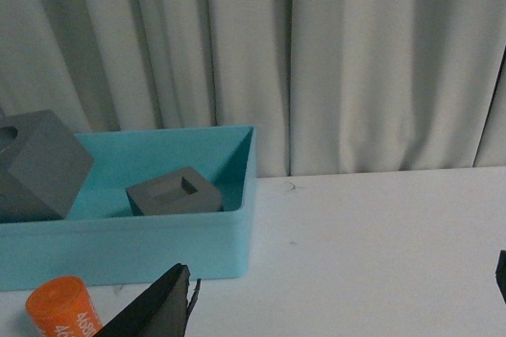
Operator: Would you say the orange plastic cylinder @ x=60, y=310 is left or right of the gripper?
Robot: left
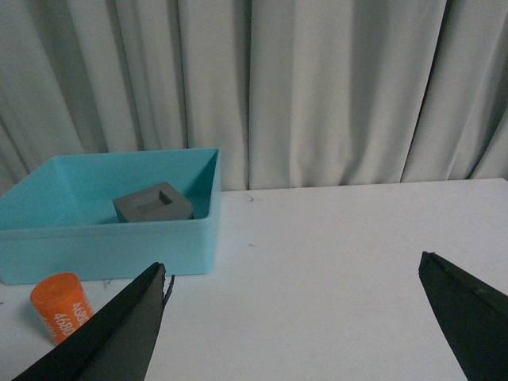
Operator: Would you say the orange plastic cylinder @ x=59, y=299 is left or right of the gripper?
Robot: left
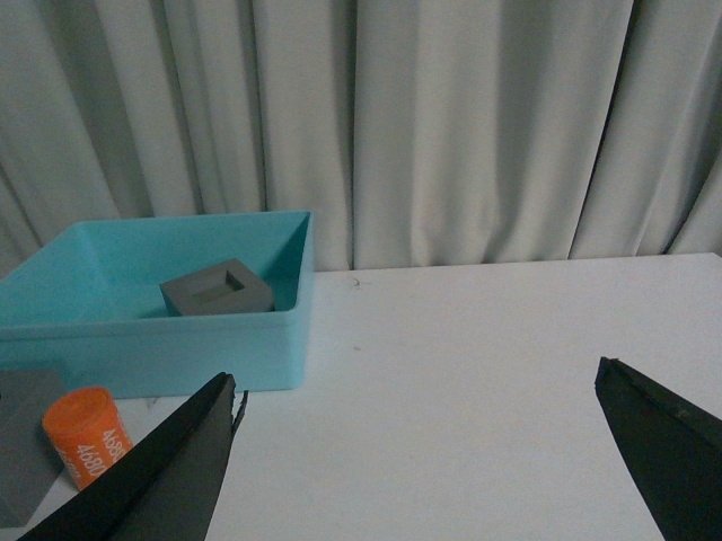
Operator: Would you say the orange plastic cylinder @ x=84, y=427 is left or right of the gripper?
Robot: left
